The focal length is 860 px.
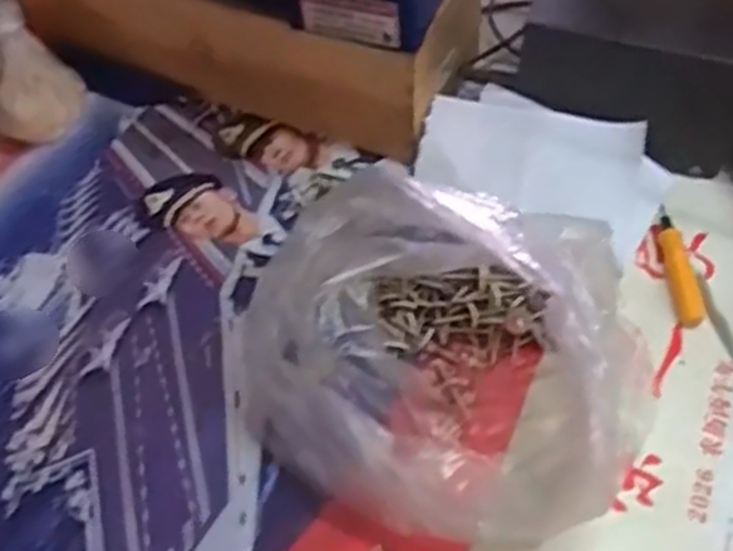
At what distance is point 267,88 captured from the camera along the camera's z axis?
2.084 ft

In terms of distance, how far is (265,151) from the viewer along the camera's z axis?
2.104 ft

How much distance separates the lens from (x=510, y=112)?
0.59 meters

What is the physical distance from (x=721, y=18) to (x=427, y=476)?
362 mm

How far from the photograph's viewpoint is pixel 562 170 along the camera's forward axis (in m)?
0.57

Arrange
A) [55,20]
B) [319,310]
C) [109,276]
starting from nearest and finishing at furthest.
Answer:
[319,310], [109,276], [55,20]

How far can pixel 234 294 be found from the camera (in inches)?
22.11

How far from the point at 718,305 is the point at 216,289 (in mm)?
318

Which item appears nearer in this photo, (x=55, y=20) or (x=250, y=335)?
(x=250, y=335)

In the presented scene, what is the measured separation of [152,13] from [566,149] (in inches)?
12.06

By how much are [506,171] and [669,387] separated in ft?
0.58

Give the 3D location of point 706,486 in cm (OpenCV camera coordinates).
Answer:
(18.5, 11.5, 46.5)

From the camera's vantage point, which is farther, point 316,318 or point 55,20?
point 55,20

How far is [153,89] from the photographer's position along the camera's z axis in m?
0.69

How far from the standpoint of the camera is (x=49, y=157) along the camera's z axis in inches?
25.41

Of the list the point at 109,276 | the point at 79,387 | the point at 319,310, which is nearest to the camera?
the point at 319,310

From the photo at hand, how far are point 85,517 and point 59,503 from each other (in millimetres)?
18

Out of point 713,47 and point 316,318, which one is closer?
point 316,318

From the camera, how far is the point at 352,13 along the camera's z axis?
0.54 m

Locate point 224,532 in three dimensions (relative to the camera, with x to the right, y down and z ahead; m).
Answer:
(-0.074, 0.135, 0.459)

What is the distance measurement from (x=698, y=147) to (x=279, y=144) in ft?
0.99

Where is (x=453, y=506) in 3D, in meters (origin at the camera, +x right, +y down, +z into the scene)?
(0.043, 0.115, 0.430)

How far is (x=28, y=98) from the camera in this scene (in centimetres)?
63.1
